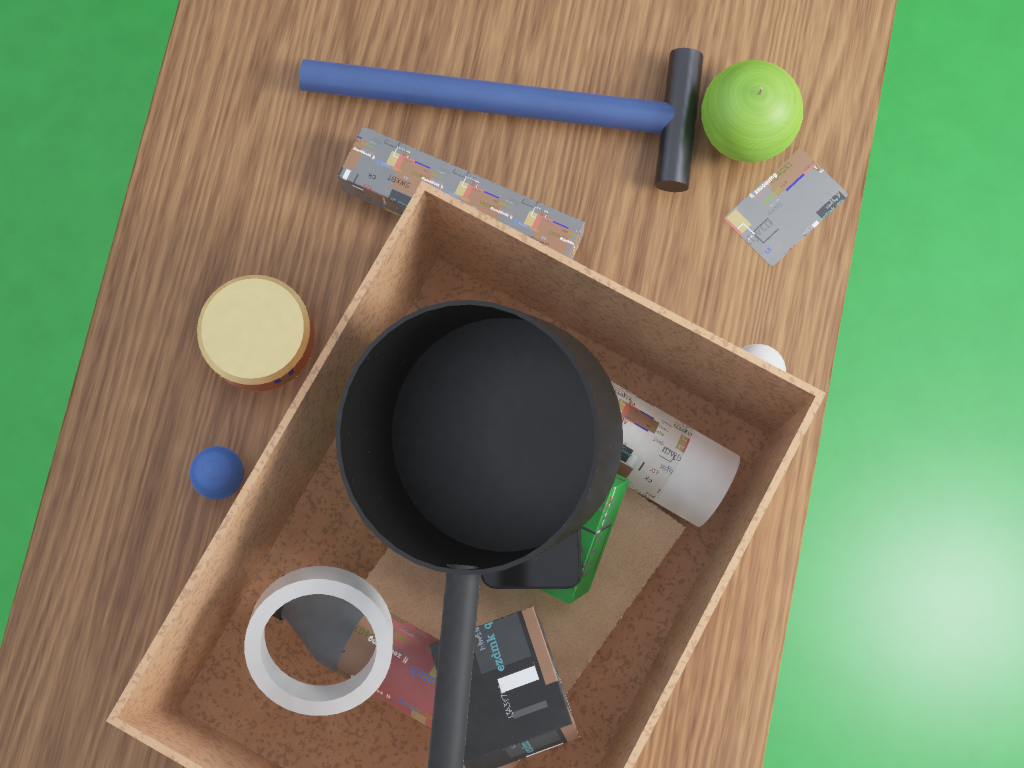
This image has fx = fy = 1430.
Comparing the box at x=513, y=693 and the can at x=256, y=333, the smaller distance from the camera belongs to the box.
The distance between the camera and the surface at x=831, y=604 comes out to 193 centimeters.
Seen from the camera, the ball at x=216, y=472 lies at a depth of 105 centimeters.
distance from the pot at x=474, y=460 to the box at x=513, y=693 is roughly 16 centimeters
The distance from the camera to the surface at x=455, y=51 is 115 centimeters.
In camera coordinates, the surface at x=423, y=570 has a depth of 104 centimeters.
